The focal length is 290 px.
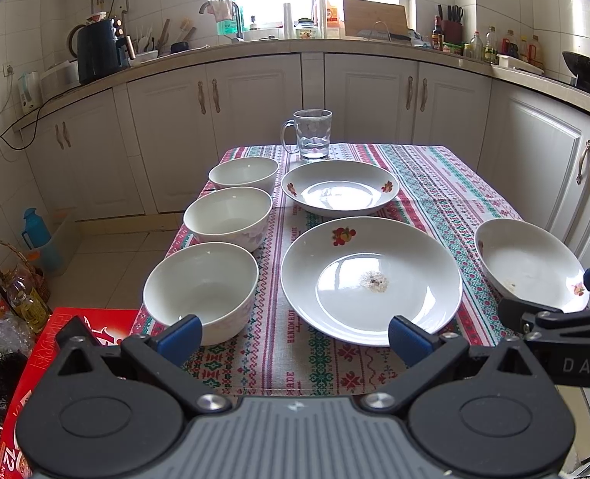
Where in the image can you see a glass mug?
(310, 136)

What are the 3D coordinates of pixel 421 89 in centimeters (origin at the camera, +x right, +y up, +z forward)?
(51.5, 61.7, 97.5)

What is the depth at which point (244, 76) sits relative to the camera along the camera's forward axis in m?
0.97

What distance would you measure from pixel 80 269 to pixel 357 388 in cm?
151.2

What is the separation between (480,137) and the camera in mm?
1065

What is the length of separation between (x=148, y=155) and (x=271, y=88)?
2.072 ft

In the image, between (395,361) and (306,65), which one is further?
(306,65)

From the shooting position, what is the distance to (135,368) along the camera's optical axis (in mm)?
76

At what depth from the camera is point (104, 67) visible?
35.47 inches

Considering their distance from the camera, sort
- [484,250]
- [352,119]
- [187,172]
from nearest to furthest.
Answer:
1. [484,250]
2. [352,119]
3. [187,172]

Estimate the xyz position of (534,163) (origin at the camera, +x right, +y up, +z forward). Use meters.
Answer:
(0.871, 0.287, 0.747)

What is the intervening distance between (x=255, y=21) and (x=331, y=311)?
1.63m

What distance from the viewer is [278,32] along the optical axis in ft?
4.00

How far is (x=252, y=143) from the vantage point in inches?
45.16

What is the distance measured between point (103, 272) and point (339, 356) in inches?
52.91

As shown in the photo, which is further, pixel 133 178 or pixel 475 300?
pixel 133 178

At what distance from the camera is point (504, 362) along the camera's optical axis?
0.07 meters

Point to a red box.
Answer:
(34, 361)

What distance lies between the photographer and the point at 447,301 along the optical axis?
0.24 metres
